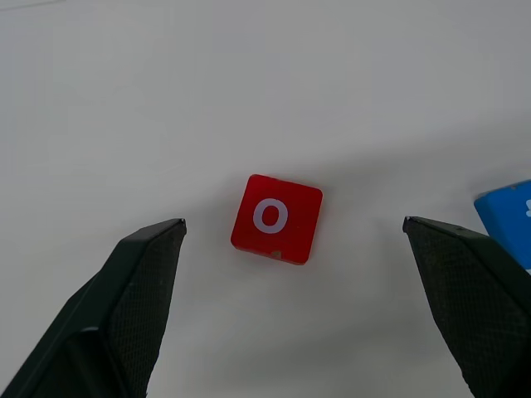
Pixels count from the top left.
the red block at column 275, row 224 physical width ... 1.1 in
